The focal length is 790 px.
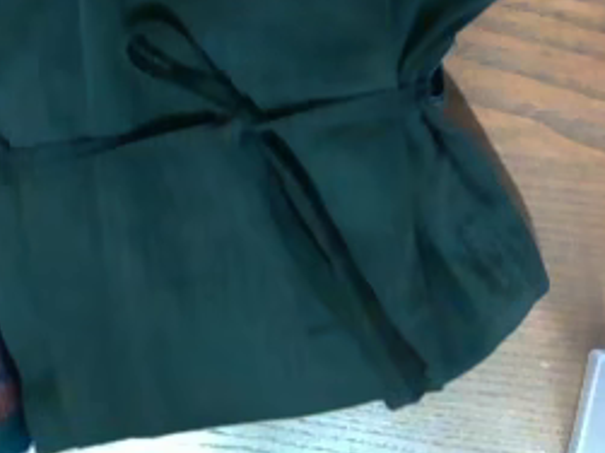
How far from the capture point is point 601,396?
12.61 inches

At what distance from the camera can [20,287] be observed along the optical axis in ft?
0.88

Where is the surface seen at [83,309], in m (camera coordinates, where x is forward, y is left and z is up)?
(0.268, 0.077, -0.029)

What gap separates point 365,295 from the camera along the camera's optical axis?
26.8 cm

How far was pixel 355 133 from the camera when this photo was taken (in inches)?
10.08

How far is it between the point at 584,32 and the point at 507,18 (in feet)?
0.10

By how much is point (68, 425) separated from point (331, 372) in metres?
0.10

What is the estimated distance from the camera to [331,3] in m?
0.24

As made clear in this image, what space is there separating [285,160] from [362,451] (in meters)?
0.13

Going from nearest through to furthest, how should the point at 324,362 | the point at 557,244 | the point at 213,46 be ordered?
the point at 213,46
the point at 324,362
the point at 557,244

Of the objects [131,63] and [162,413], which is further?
[162,413]

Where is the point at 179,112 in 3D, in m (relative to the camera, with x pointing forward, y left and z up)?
(0.253, 0.041, 0.037)

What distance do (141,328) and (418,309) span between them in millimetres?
95

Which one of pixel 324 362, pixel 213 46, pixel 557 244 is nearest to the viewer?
pixel 213 46

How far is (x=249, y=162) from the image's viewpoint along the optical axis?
25.7cm

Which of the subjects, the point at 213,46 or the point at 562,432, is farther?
the point at 562,432

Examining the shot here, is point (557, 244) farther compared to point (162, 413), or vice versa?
point (557, 244)

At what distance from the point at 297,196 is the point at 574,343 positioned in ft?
0.45

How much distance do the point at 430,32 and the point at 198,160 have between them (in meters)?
0.09

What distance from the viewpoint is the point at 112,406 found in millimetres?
278

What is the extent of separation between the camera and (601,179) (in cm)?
31.4

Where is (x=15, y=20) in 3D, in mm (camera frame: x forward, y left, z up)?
(242, 92, 66)

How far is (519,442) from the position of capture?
32.7 cm
